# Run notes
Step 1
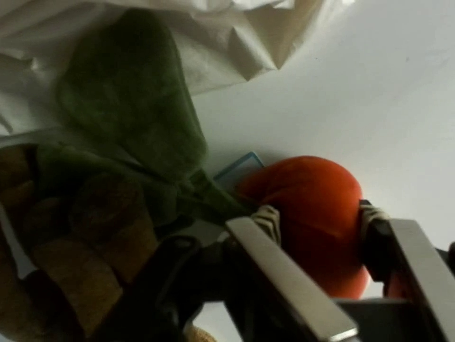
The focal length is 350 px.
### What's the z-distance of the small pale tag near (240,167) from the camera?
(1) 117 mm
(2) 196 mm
(2)

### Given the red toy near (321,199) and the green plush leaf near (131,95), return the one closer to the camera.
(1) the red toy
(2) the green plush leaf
(1)

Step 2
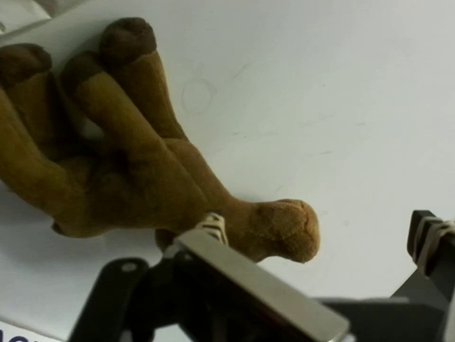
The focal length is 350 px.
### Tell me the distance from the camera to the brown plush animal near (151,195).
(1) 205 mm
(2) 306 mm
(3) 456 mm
(1)

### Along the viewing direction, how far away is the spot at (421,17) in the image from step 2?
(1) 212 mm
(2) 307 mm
(1)

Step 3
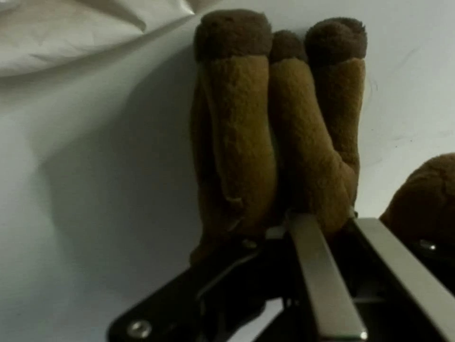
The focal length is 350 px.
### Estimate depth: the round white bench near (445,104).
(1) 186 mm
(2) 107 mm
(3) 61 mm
(1)

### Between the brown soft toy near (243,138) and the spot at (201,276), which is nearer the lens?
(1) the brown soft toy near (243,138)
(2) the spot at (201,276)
(2)

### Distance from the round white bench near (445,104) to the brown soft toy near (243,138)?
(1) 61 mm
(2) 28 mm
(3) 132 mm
(3)

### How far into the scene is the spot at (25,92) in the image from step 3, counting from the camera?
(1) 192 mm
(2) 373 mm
(1)

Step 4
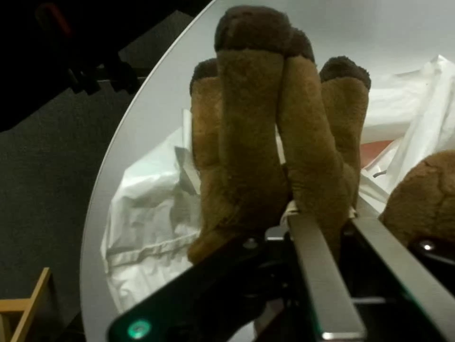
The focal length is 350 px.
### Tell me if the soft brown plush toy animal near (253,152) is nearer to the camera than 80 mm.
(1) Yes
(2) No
(2)

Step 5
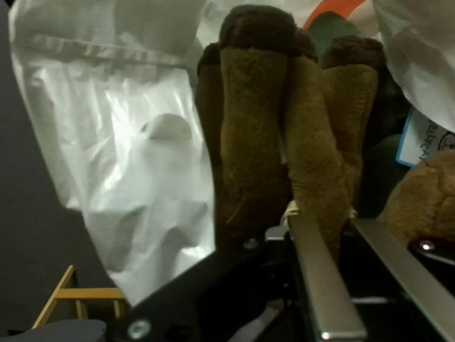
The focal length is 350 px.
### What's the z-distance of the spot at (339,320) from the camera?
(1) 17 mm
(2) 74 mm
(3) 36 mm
(2)

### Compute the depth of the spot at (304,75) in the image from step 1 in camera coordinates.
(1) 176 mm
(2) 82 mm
(1)

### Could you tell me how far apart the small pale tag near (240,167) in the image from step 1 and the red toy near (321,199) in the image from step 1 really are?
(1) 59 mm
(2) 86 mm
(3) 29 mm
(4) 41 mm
(1)

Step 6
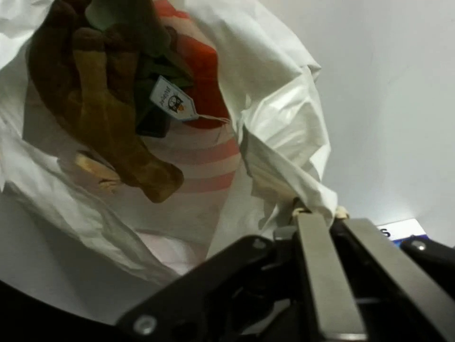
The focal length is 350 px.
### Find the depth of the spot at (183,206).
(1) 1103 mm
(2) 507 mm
(2)

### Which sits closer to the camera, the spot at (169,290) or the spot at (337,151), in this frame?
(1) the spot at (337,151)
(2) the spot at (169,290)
(2)

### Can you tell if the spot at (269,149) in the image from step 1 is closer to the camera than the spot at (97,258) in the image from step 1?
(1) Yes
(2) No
(2)

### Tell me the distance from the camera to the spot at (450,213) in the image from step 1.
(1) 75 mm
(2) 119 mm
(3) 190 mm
(3)

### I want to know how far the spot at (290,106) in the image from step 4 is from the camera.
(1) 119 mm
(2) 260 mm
(1)

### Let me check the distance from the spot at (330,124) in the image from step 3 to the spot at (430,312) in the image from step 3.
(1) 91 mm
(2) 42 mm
(1)

